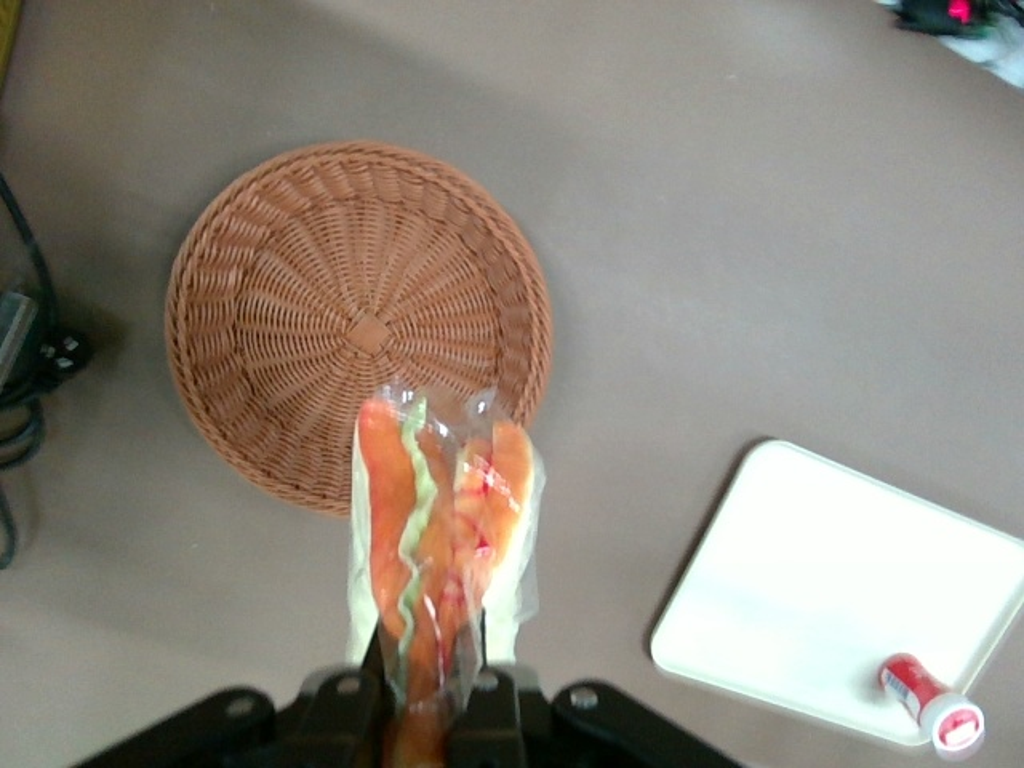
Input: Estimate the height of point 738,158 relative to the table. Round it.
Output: It's 0 inches up.
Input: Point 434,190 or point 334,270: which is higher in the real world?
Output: It's point 434,190.
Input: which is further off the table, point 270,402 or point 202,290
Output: It's point 202,290.
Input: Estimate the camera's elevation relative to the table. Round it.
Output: It's 21 inches up.
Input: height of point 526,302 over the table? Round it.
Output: It's 2 inches up.
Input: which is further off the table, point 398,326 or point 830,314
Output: It's point 398,326.
